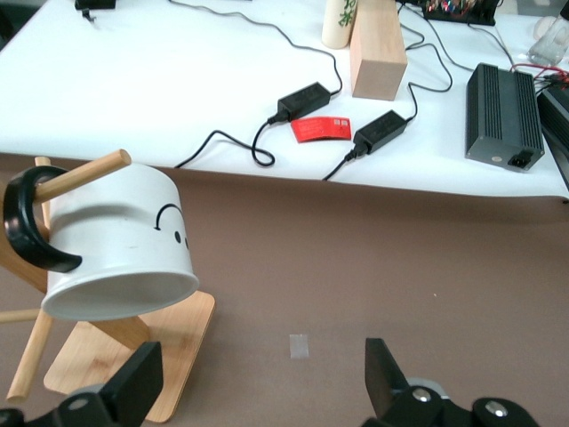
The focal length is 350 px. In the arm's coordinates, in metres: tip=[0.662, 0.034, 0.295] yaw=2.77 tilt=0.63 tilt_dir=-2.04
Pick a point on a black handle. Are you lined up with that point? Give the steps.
Black handle: pixel (27, 240)
Where the gripper would land, going straight down: (264, 394)
Error right in the picture ≈ -0.125 m
Error up in the picture ≈ 0.051 m
Picture right, in the arm's axes = (cos(yaw), sin(yaw)) = (cos(2.77), sin(2.77)) = (-0.932, 0.363)
Picture up, in the arm's axes = (-sin(yaw), cos(yaw)) = (-0.363, -0.932)
Move = error right × picture right + error up × picture up = -0.125 × (-0.932, 0.363) + 0.051 × (-0.363, -0.932) = (0.098, -0.093) m
New position = tip + move = (0.662, 0.034) + (0.098, -0.093) = (0.760, -0.059) m
Length of the move = √(0.098² + (-0.093)²) = 0.135 m
Lined up (within 0.02 m)? 0.135 ≥ 0.02, so no
